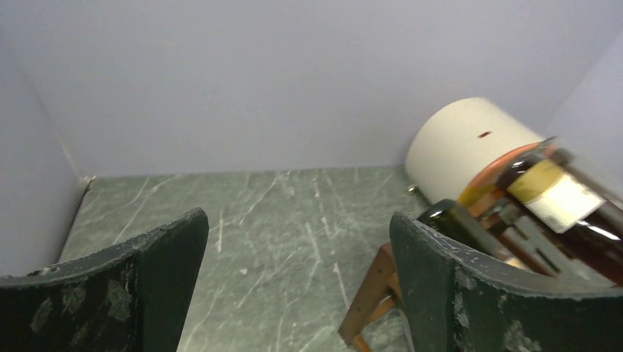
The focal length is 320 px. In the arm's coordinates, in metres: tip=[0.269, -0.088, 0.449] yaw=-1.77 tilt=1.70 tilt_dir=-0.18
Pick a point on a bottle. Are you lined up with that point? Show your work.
Bottle: pixel (571, 212)
Going straight down, the gripper lands: below the image
Gap right in the image ~ 0.349 m
Gap up in the image ~ 0.159 m
Image right, in the arm's axes = (cos(yaw), sin(yaw)) = (cos(-1.77), sin(-1.77)) = (-0.198, -0.980)
Image up, in the arm's axes = (-sin(yaw), cos(yaw)) = (0.980, -0.198)
Move = gap right * image right + gap up * image up = 0.349 * (-0.198, -0.980) + 0.159 * (0.980, -0.198) = (0.087, -0.374) m
Target = tip + move = (0.269, -0.088) + (0.087, -0.374) = (0.356, -0.462) m
Length of the move = sqrt(0.087**2 + (-0.374)**2) = 0.384 m
Lined up (within 0.02 m)? 0.384 >= 0.02, so no
